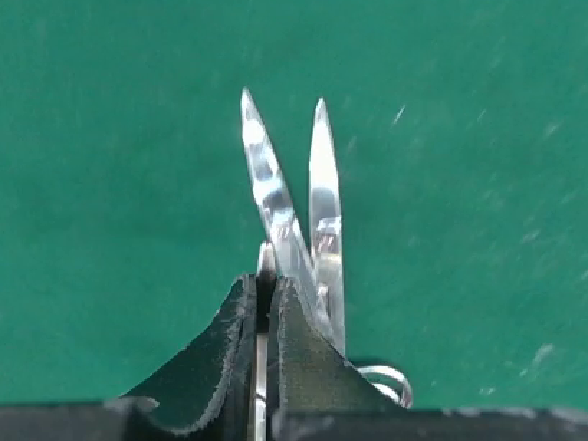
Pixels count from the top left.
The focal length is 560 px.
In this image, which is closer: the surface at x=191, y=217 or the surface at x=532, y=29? The surface at x=532, y=29.
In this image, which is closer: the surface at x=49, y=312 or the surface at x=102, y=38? The surface at x=102, y=38.
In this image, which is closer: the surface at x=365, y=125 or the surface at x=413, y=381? The surface at x=365, y=125.
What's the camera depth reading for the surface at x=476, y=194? 7.2 inches.
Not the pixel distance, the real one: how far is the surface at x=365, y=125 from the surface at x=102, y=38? 3.4 inches.
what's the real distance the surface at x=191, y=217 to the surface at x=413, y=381 4.1 inches.
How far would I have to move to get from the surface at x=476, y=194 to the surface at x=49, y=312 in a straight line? 6.4 inches.
